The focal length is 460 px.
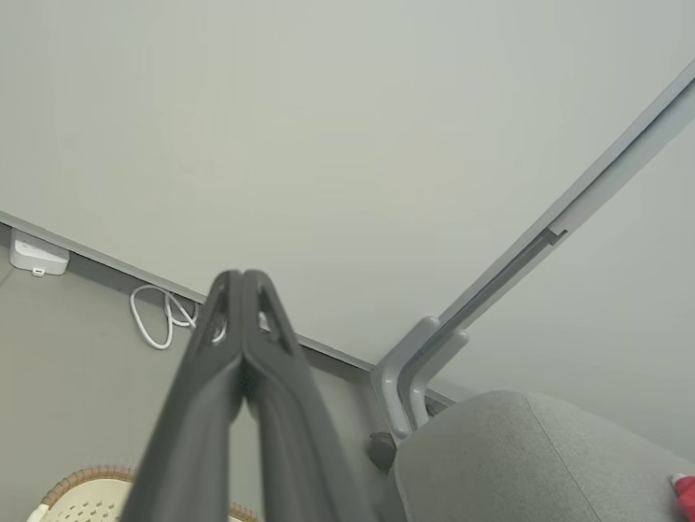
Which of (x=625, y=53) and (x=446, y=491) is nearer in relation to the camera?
(x=446, y=491)

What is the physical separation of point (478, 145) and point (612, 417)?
84.7cm

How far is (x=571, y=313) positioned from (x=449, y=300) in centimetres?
25.8

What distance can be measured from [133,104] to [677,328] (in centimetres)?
114.5

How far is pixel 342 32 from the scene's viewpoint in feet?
2.015

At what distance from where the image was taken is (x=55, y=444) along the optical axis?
521mm

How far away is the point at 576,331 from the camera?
1029mm

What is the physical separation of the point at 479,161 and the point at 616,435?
0.427 metres

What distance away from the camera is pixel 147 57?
1.875 feet

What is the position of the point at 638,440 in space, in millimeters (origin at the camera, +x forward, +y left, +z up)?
(699, -392, -244)

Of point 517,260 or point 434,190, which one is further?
point 517,260

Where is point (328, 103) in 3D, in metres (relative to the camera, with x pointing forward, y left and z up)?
(0.663, 0.027, 0.229)

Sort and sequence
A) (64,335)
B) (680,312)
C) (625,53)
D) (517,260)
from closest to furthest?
(64,335)
(625,53)
(517,260)
(680,312)

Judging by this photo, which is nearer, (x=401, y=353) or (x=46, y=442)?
(x=46, y=442)

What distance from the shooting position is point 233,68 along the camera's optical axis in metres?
0.606

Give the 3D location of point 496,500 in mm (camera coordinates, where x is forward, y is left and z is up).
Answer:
(577, -172, -280)

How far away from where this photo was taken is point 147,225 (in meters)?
0.708

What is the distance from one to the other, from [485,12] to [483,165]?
8.87 inches

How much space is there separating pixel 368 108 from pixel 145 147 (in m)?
0.337

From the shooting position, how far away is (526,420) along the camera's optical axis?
2.077 ft

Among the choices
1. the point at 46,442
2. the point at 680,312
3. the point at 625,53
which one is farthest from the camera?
the point at 680,312

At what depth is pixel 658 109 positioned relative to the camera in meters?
0.780

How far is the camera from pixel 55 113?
581mm
